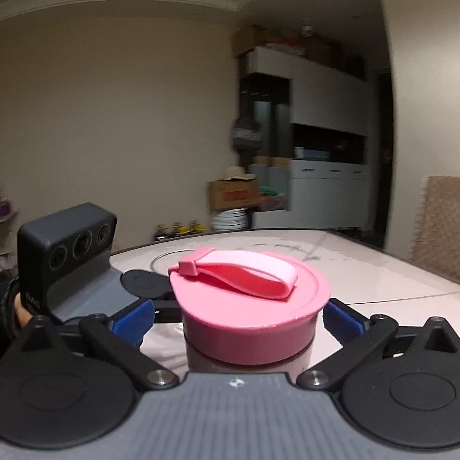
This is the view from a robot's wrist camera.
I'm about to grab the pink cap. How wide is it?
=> 0.069m.
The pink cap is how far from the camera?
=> 0.115m.
